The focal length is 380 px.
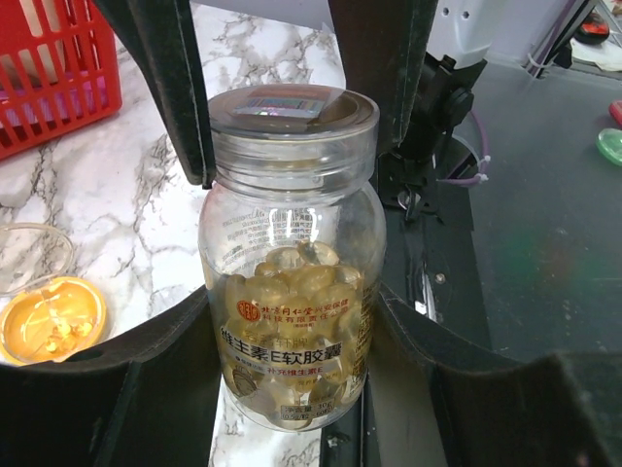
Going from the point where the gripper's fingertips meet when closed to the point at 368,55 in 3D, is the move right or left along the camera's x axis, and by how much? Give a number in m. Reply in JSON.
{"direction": "right", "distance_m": 0.019}

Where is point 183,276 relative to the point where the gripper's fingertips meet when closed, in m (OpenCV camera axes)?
(-0.114, 0.017, 0.200)

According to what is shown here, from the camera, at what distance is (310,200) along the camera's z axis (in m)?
0.075

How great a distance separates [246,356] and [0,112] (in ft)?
1.256

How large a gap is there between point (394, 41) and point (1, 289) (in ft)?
1.227

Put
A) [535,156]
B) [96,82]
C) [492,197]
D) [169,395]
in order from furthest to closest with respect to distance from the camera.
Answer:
[535,156] → [492,197] → [96,82] → [169,395]

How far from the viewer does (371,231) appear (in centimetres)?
9.1

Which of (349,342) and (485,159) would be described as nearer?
(349,342)

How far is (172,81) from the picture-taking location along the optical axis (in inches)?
2.55

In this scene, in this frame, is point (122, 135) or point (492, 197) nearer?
point (122, 135)

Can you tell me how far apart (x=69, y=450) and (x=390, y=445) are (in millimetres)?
74

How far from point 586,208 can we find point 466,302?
0.249m

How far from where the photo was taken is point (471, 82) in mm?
373

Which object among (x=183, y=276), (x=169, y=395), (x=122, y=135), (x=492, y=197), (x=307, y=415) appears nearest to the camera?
(x=169, y=395)

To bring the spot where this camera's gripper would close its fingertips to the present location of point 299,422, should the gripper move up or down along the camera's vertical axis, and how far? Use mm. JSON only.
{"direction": "down", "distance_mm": 36}

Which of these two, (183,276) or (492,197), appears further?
(492,197)

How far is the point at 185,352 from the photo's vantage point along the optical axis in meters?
0.094

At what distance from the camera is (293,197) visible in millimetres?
74

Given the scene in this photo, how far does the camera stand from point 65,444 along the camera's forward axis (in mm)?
55

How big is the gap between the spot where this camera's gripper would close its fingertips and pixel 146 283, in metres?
0.240

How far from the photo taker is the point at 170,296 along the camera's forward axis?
338 mm

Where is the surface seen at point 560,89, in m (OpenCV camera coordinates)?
(0.421, -0.253, 0.642)

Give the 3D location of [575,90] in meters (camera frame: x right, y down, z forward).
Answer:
(0.452, -0.253, 0.649)

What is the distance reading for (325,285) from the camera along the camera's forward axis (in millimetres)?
86

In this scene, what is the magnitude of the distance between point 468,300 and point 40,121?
18.26 inches

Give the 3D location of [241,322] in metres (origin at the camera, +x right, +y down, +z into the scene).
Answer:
(-0.017, 0.020, 0.092)

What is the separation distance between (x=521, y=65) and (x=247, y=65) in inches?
18.86
